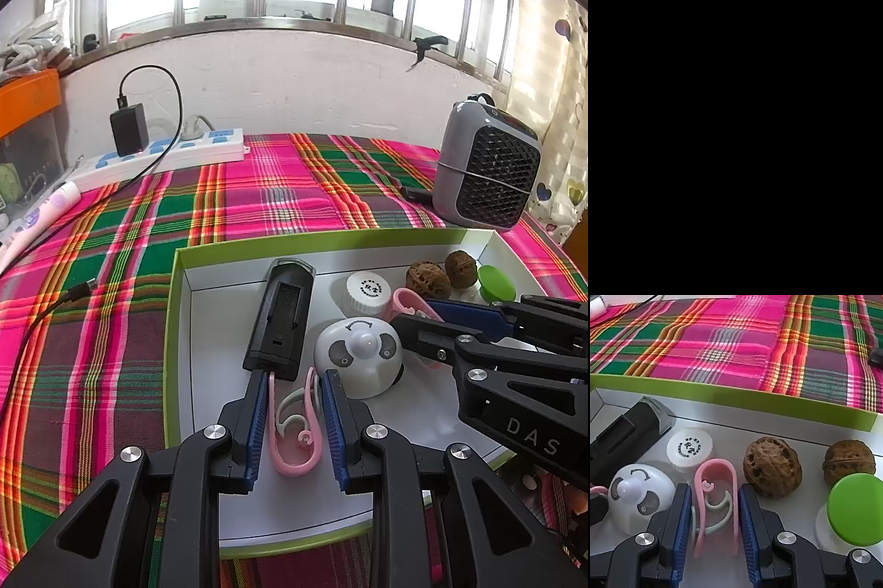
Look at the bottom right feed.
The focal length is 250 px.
Question: Jaw opening for the white cap @ column 690, row 449?
Answer: about 2.7 cm

Question: The walnuts @ column 772, row 467 and the white cap @ column 690, row 449: distance?
Answer: about 4.6 cm

Question: Which one is farther, camera-wise: the walnuts @ column 772, row 467 or the white cap @ column 690, row 449?
Answer: the white cap

